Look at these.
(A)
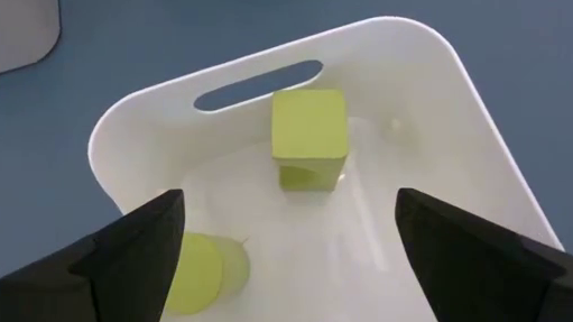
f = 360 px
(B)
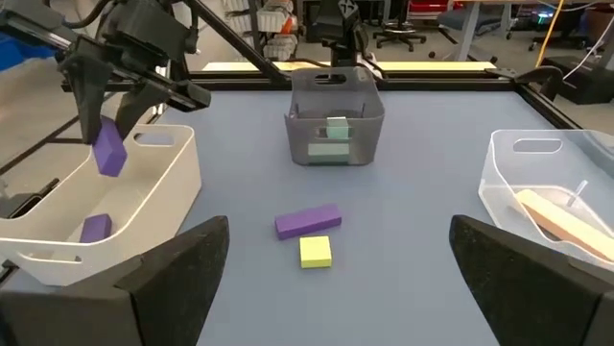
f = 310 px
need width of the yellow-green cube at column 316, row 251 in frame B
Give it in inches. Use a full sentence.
A gripper closing on the yellow-green cube at column 316, row 251 in frame B needs an opening of about 1.3 in.

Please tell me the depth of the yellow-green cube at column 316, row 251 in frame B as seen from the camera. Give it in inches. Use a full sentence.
Measured from the camera, the yellow-green cube at column 316, row 251 in frame B is 12.6 in away.

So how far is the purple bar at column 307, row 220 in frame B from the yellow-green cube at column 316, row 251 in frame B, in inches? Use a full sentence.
The vector from the purple bar at column 307, row 220 in frame B to the yellow-green cube at column 316, row 251 in frame B has a length of 1.8 in.

